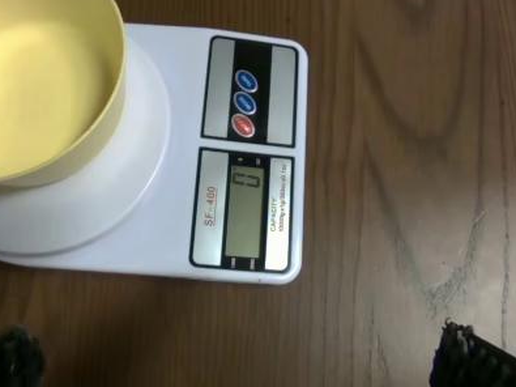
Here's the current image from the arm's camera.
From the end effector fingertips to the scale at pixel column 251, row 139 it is 0.171 m.
